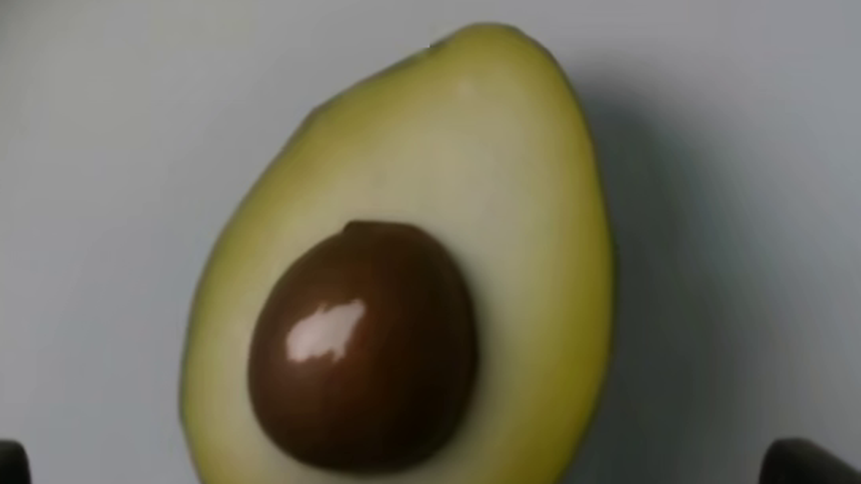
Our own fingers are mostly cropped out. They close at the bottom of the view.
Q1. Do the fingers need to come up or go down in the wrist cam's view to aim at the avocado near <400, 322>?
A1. Up.

